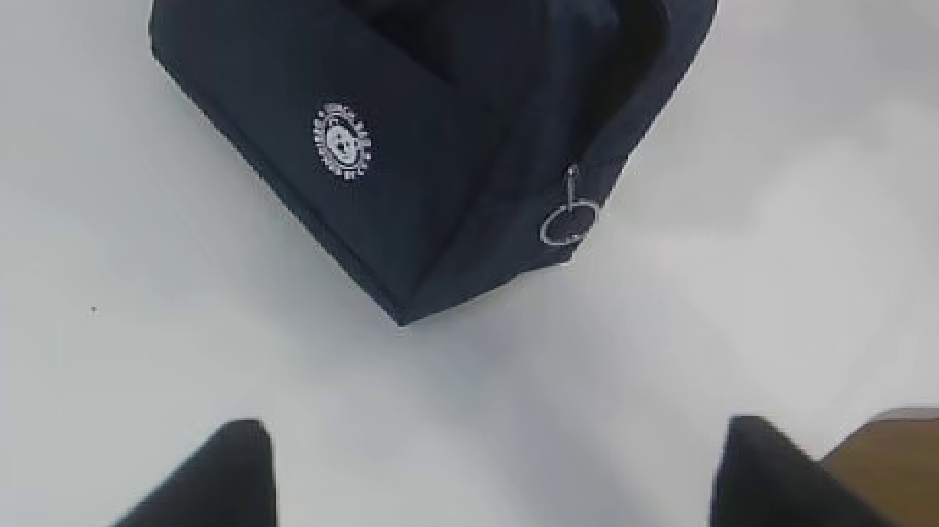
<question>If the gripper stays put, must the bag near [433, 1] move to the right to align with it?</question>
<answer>yes</answer>
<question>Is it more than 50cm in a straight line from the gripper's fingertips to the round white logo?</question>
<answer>no</answer>
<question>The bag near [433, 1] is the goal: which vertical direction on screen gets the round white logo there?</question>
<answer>up</answer>
